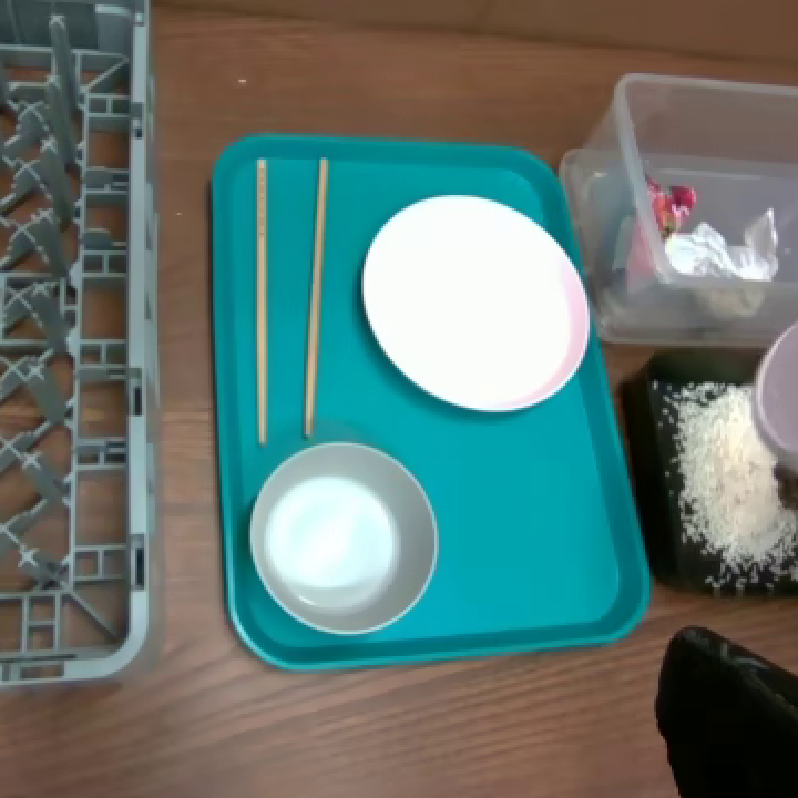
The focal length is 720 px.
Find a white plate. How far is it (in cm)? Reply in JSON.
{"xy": [473, 289], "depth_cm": 58.2}
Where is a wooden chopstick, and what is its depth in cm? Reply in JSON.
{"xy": [320, 236], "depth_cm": 57.4}
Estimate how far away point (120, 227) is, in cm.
53.8
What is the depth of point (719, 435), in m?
0.579
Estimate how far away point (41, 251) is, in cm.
49.9
